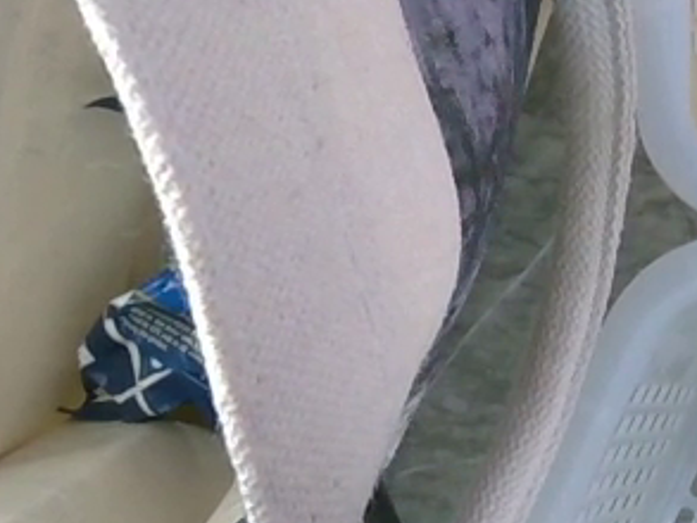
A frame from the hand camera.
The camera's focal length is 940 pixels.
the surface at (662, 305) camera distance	250 mm.
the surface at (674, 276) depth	249 mm.
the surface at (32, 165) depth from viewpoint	356 mm.
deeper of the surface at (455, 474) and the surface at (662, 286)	The surface at (455, 474).
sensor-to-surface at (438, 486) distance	373 mm.
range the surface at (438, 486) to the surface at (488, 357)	56 mm.
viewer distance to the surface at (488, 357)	369 mm.
